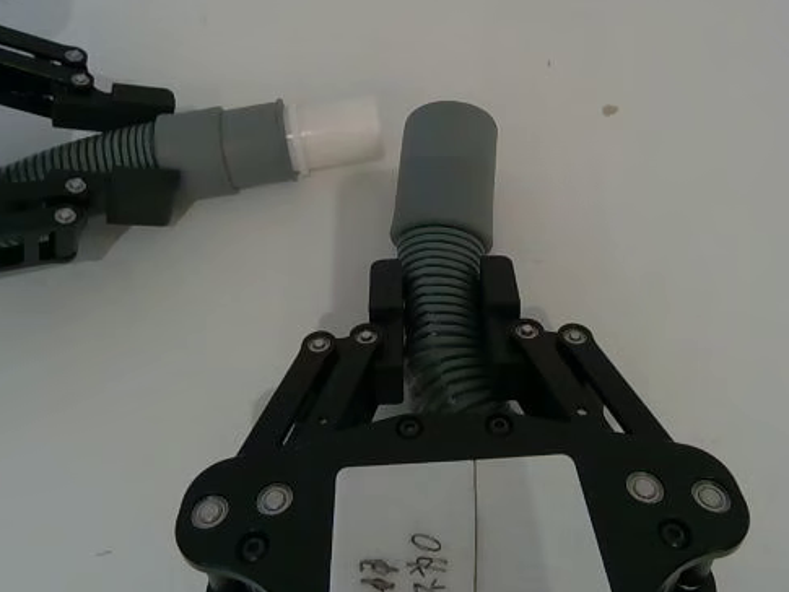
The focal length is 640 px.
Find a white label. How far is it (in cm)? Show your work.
Position in the image: (470, 535)
Opposite edges: (334, 526), (591, 526)
Span in pixels = 591 - 334 = 257 px
Physical span ≈ 3.9 cm
Distance = focal length * physical span / span in pixels = 640 * 3.9 / 257 = 9.7 cm
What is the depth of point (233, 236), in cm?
16.9
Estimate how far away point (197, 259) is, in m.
0.166
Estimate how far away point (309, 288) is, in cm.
16.0
